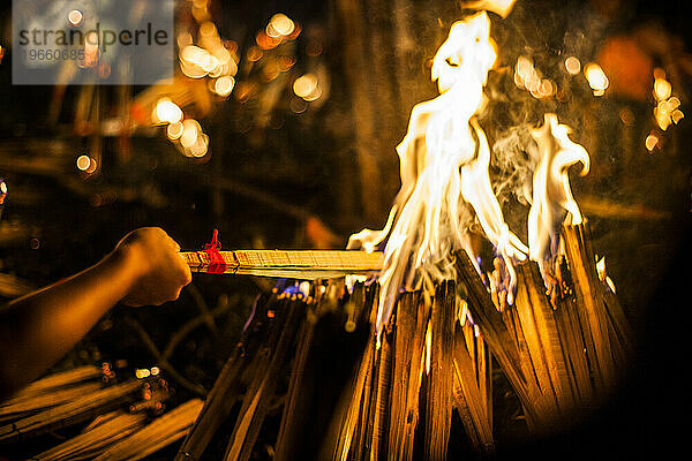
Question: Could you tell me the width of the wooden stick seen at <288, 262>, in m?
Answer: The wooden stick seen at <288, 262>: about 0.028 meters.

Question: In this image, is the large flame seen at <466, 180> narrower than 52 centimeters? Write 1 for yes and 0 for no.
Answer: 1

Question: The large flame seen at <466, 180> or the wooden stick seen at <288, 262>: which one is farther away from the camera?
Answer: The large flame lies farther out.

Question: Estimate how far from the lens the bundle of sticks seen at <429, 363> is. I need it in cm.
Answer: Approximately 99.9 centimeters.

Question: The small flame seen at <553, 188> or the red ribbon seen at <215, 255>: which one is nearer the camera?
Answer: Closer: the red ribbon

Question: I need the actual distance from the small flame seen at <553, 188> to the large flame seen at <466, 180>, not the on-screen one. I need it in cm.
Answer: Roughly 11.1 centimeters in a straight line.

